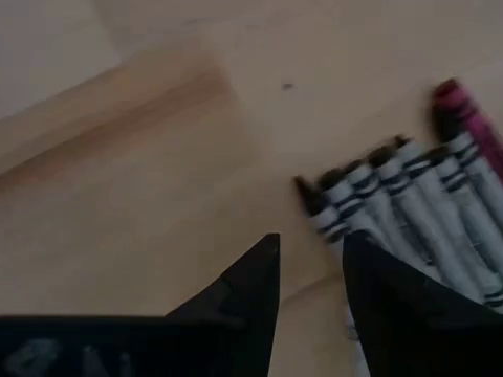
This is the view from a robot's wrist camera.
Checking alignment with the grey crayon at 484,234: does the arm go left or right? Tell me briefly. With respect to the fingers, the grey crayon at 484,234 is located on the right.
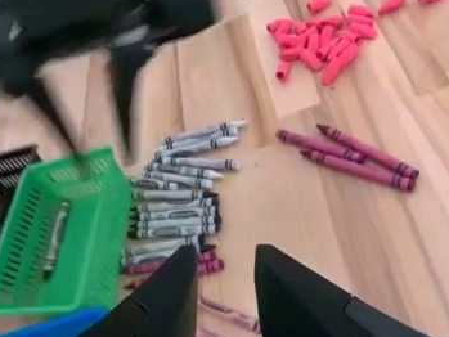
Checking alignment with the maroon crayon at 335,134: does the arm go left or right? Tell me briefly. With respect to the fingers, the maroon crayon at 335,134 is located on the right.
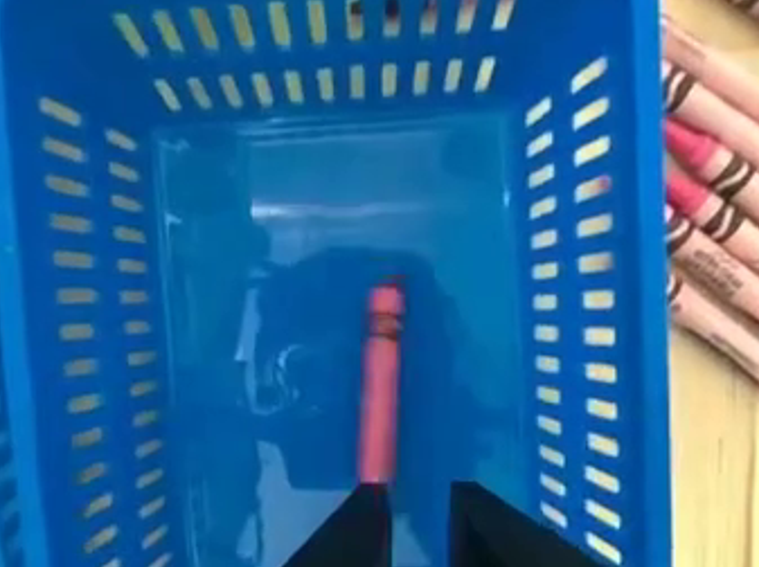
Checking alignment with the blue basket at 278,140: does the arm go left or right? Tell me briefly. With respect to the fingers, the blue basket at 278,140 is located on the left.
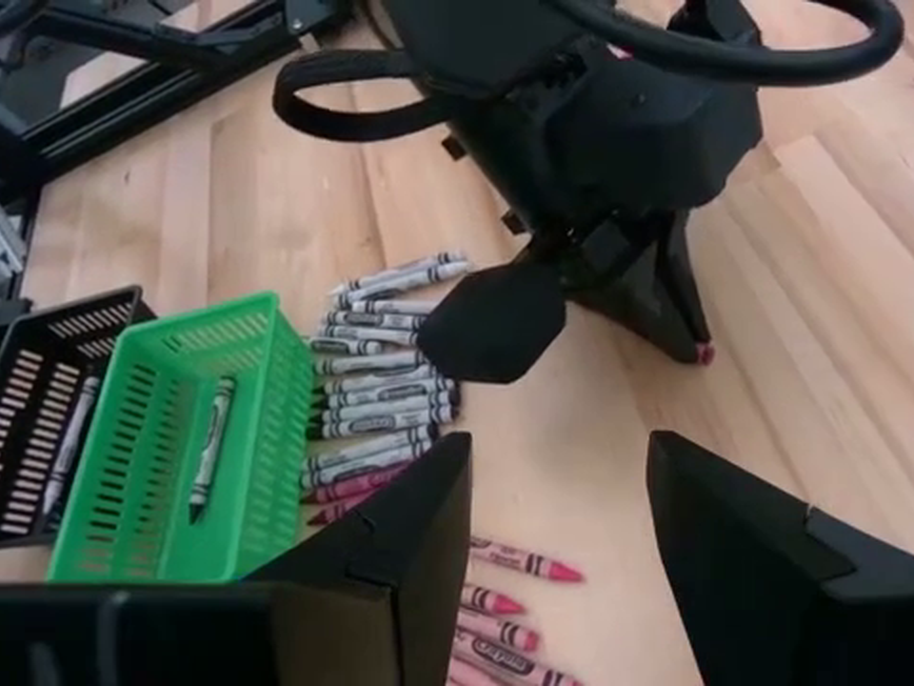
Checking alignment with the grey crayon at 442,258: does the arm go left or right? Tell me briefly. With respect to the fingers, the grey crayon at 442,258 is located on the left.
